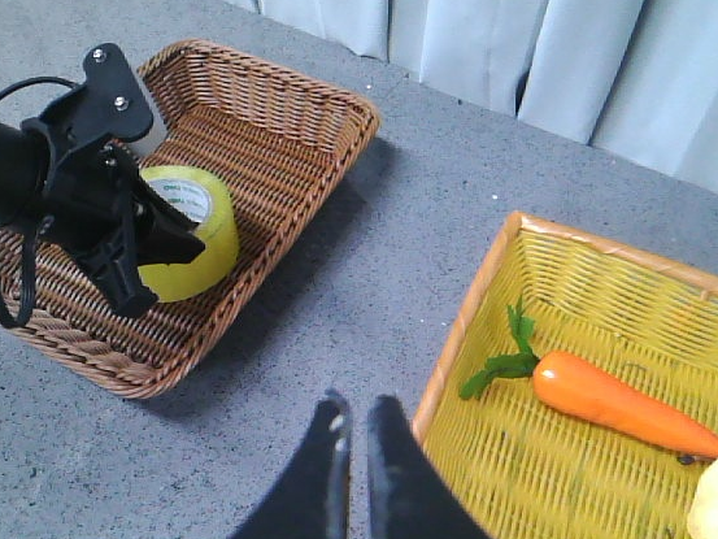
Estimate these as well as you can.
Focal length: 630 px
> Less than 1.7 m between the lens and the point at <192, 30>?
Yes
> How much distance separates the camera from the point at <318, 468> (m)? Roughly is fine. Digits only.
0.09
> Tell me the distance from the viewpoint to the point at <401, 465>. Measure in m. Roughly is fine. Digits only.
0.09
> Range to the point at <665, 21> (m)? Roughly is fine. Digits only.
0.54
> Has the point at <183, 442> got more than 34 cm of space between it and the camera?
Yes
